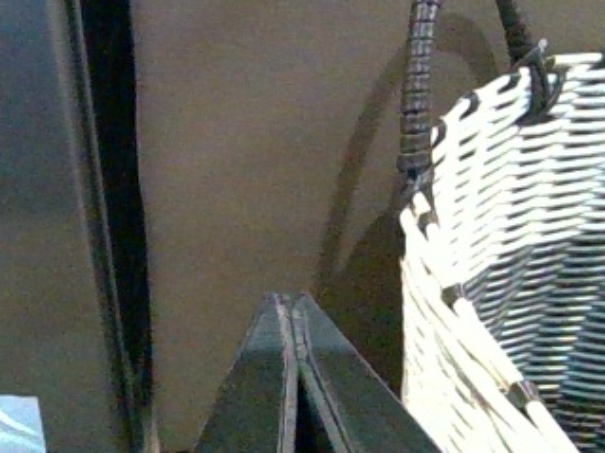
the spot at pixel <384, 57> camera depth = 16 in.
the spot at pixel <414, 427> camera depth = 3 in.
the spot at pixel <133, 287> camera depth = 20 in.
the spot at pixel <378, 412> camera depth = 3 in.
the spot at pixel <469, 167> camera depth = 15 in.
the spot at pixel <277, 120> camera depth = 17 in.
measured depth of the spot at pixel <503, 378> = 8 in.
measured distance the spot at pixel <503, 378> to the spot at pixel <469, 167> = 7 in.
